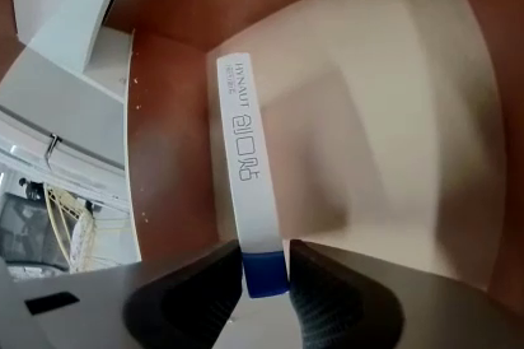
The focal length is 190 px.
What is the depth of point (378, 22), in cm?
11.5
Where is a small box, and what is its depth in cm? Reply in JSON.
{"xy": [247, 164], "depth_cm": 9.8}
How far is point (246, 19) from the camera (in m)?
0.173
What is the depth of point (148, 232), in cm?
15.8
